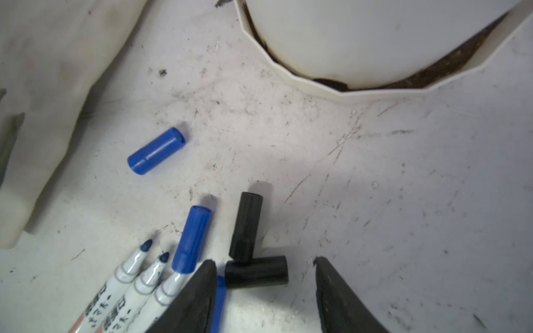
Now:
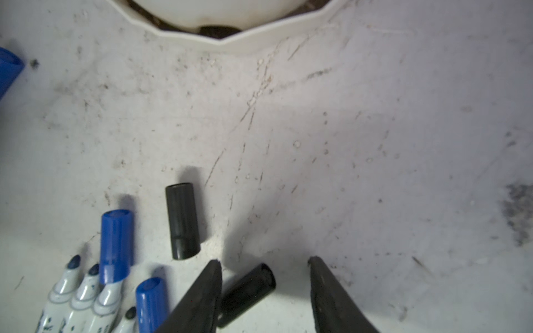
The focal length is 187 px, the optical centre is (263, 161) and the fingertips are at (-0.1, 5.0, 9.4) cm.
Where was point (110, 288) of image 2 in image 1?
[176, 279]
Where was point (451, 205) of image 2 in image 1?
[514, 271]
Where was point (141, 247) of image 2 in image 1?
[209, 246]
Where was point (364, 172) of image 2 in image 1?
[433, 222]
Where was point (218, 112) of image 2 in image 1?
[310, 143]
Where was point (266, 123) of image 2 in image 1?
[351, 161]
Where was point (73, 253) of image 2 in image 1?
[142, 237]
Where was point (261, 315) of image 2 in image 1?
out of view
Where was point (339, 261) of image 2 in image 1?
[401, 302]
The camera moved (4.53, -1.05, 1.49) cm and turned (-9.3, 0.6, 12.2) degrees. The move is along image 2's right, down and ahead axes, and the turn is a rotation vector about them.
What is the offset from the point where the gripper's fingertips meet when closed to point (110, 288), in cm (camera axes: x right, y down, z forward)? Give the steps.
Same point in image 1: (176, 279)
Lens distortion: small
With the camera's turn undone = (176, 279) rotated by (9.3, -0.6, -12.2) degrees = (203, 255)
Disparity in x = 203 - 110 = 93 px
Pixels from centre = 203 - 263 = -60 px
Depth = (focal length * move right - pixels from centre * move ahead) / disparity = (187 * 4.53 - (-60) * 1.49) / 93 = (847.11 - (-89.4)) / 93 = 936.51 / 93 = 10.1 cm
Right of the camera: about -8.3 cm
Down from the camera: about 6.5 cm
From the fingertips = (right, down, depth) - fingertips = (-8.3, 6.5, 10.1) - (-0.1, 5.0, 9.4) = (-8.2, 1.5, 0.7) cm
Would closing now pinch that exact spot? no
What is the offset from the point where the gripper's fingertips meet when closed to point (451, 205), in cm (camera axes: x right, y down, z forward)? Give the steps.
Same point in image 1: (514, 271)
Lens distortion: small
With the camera's turn undone = (514, 271) rotated by (9.3, -0.6, -12.2) degrees = (508, 183)
Disparity in x = 508 - 451 = 57 px
Pixels from centre = 508 - 263 = 245 px
Depth = (focal length * move right - pixels from centre * move ahead) / disparity = (187 * 4.53 - 245 * 1.49) / 57 = (847.11 - 365.05) / 57 = 482.06 / 57 = 8.5 cm
Right of the camera = (x - centre x) * depth / focal length = (451 - 263) * 8.5 / 187 = 8.5 cm
Down from the camera = (y - centre y) * depth / focal length = (205 - 161) * 8.5 / 187 = 2.0 cm
From the fingertips = (right, down, depth) - fingertips = (8.5, 2.0, 8.5) - (-0.1, 5.0, 9.4) = (8.6, -3.0, -0.9) cm
Would closing now pinch that exact spot? no
